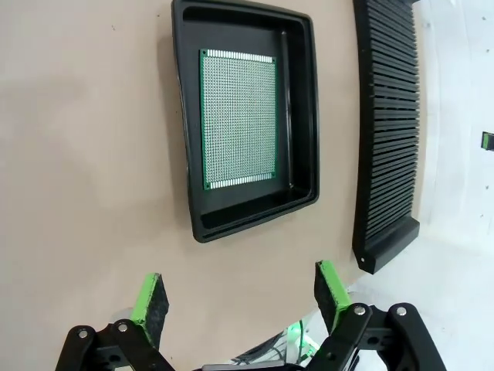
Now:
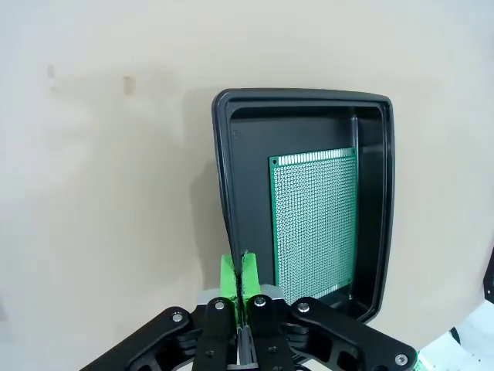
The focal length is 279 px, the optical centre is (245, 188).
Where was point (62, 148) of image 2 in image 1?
out of view
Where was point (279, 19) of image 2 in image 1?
out of view
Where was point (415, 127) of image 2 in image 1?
[134, 31]
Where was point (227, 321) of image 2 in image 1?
on the gripper
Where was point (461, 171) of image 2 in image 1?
[246, 89]
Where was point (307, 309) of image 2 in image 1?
on the gripper
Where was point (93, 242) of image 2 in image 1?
out of view
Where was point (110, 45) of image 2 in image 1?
out of view
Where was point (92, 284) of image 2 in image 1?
out of view
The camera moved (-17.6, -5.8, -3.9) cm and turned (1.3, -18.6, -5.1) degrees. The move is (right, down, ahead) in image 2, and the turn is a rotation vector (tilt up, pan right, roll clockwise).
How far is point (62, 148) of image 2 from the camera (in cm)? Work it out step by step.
Same point in image 1: out of view, so can't triangulate
Depth: about 15.7 cm
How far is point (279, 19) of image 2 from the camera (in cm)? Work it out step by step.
Same point in image 1: out of view, so can't triangulate
Depth: about 17.5 cm
